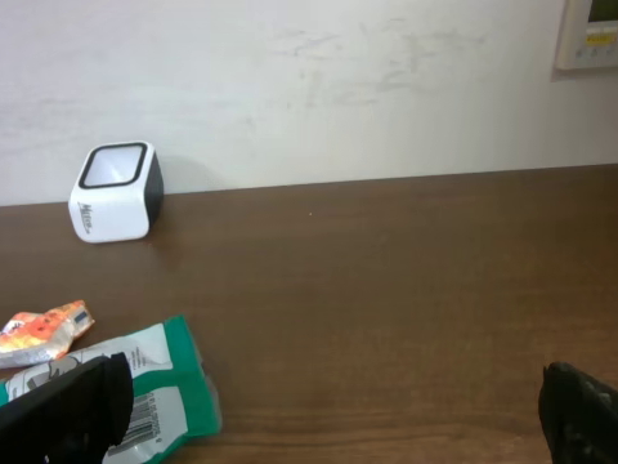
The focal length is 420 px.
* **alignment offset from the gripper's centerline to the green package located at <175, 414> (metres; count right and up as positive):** [-0.098, -0.152]
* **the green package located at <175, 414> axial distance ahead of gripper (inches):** 4.9
